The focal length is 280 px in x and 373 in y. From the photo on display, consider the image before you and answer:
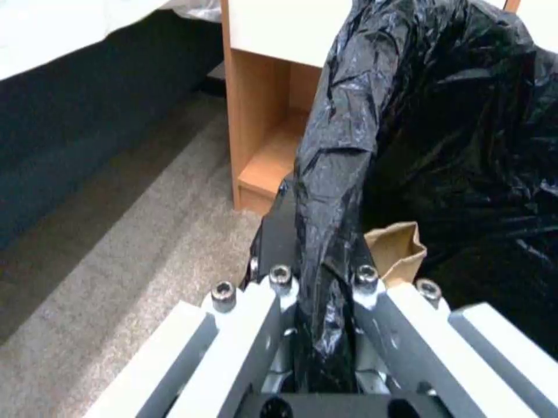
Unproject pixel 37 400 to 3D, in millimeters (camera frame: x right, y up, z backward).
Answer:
(-354, -206, -409)

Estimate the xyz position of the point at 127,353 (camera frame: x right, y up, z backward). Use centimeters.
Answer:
(-24.8, -17.1, -45.5)

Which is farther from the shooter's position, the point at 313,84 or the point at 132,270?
the point at 313,84

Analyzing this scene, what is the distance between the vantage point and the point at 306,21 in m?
0.447

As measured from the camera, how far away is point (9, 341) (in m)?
0.459

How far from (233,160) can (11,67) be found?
38.6 cm

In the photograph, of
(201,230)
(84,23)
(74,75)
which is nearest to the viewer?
(84,23)

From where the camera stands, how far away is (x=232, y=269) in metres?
0.562

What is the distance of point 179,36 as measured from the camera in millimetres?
530

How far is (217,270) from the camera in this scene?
0.560 metres

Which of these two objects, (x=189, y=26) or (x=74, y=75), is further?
(x=189, y=26)

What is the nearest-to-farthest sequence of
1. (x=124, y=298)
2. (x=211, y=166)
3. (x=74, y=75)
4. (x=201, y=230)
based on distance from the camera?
(x=74, y=75)
(x=124, y=298)
(x=201, y=230)
(x=211, y=166)

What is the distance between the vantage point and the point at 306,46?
0.467 metres

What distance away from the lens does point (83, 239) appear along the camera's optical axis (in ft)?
1.945

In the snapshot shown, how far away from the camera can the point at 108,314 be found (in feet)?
1.621

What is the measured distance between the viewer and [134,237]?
603mm

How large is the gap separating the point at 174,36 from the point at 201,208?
27.7cm

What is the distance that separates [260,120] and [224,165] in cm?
15.8

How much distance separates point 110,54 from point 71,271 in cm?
33.5

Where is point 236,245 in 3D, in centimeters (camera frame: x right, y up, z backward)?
(-9.3, -5.1, -60.1)

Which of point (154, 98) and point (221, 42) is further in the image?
point (221, 42)

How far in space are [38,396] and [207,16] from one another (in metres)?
0.536

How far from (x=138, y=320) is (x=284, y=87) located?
54.2cm
